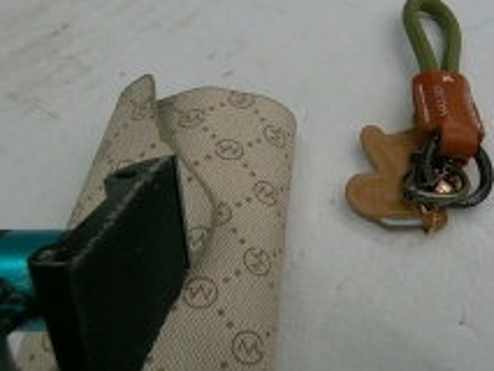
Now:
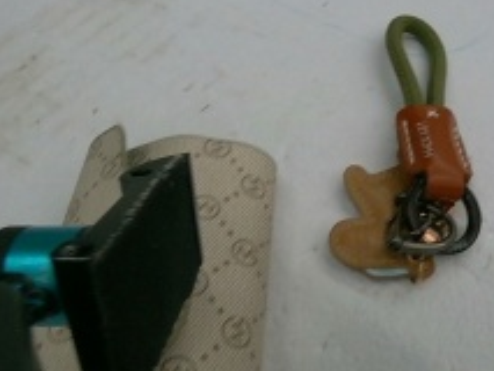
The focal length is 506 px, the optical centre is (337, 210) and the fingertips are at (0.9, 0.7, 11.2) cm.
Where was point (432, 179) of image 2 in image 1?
[446, 136]
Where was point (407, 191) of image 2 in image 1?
[421, 148]
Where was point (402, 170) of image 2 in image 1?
[417, 130]
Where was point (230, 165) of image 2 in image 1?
[253, 115]
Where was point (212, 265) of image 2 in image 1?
[233, 201]
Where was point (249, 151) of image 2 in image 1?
[271, 105]
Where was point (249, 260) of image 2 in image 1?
[269, 200]
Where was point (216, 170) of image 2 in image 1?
[239, 119]
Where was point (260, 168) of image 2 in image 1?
[282, 120]
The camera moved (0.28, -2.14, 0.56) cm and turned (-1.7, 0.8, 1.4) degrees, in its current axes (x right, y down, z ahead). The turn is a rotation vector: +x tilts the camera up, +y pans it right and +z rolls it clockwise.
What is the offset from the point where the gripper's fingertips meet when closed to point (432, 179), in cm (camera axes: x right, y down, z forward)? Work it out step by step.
Match in image 1: (446, 136)
Lens distortion: small
With the camera's turn undone = (446, 136) rotated by (1.7, -0.8, -1.4) degrees = (437, 118)
Disparity in y = 118 - 179 = -61 px
Pixels from centre = 118 - 210 = -92 px
Depth = (focal length · move down - pixels from centre · move ahead) / disparity = (506 · (-2.14) - (-92) · 0.56) / (-61) = (-1082.84 - (-51.52)) / (-61) = -1031.32 / (-61) = 16.9 cm
Right of the camera = (x - centre x) · depth / focal length = (432 - 337) · 16.9 / 506 = 3.2 cm
Down from the camera = (y - centre y) · depth / focal length = (179 - 210) · 16.9 / 506 = -1.0 cm
Offset = (right, down, depth) - fingertips = (3.2, -1.0, 16.9) - (0.9, 0.7, 11.2) = (2.3, -1.7, 5.7) cm
Between the fingers? no
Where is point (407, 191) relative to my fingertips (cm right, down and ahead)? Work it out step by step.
Match in image 1: (421, 148)
Lens distortion: small
With the camera's turn undone = (421, 148) rotated by (1.7, -0.8, -1.4) degrees = (412, 131)
Disparity in y = 131 - 191 = -60 px
Pixels from centre = 131 - 210 = -79 px
Depth = (focal length · move down - pixels from centre · move ahead) / disparity = (506 · (-2.14) - (-79) · 0.56) / (-60) = (-1082.84 - (-44.24)) / (-60) = -1038.6 / (-60) = 17.3 cm
Right of the camera = (x - centre x) · depth / focal length = (407 - 337) · 17.3 / 506 = 2.4 cm
Down from the camera = (y - centre y) · depth / focal length = (191 - 210) · 17.3 / 506 = -0.6 cm
Offset = (right, down, depth) - fingertips = (2.4, -0.6, 17.3) - (0.9, 0.7, 11.2) = (1.5, -1.3, 6.1) cm
Between the fingers? no
